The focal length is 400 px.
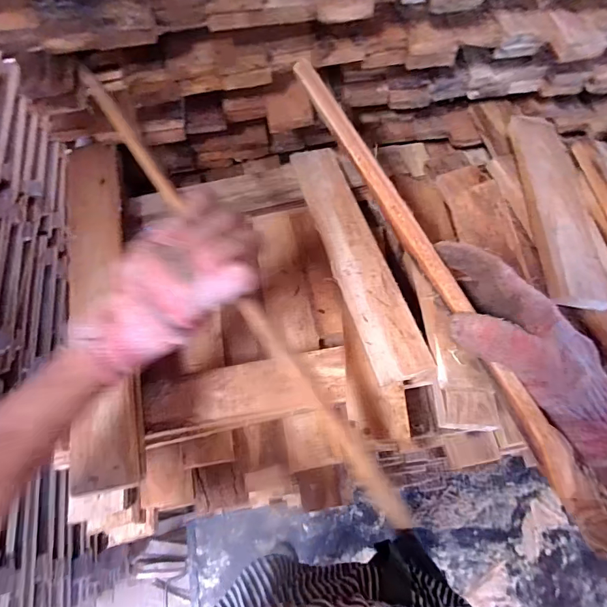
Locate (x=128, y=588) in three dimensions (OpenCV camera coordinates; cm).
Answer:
(-75.8, 123.3, 173.8)

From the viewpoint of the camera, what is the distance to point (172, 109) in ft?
1.91

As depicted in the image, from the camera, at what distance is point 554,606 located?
3.668ft

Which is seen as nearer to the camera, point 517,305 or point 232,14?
point 517,305

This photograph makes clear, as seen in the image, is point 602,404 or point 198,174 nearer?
point 602,404

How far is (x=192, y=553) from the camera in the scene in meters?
1.18

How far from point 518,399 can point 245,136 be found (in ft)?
1.87

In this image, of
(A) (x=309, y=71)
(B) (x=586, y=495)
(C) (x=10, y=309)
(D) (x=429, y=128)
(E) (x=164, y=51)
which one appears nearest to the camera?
(B) (x=586, y=495)

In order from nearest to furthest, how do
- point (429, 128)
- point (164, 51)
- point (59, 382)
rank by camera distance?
point (59, 382) → point (164, 51) → point (429, 128)

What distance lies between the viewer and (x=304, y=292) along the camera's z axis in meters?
0.58

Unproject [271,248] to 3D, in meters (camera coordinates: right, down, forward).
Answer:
(-0.049, -0.084, 0.611)

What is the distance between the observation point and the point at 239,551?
119.2 centimetres

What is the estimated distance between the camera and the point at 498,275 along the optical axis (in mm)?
298

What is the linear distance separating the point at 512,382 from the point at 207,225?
261 mm

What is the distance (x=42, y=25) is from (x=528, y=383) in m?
0.61

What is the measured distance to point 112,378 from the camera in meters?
0.32

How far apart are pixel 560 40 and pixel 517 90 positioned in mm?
112

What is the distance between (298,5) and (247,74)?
0.11 metres

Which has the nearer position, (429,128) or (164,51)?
(164,51)

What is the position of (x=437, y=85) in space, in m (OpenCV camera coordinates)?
(0.208, -0.338, 0.623)

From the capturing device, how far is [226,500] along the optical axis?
478mm

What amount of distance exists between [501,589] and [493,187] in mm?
1170

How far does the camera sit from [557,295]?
44.2cm
